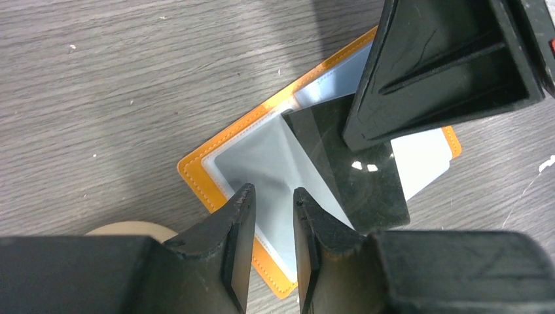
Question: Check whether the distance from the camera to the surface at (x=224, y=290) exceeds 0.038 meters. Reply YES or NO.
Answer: YES.

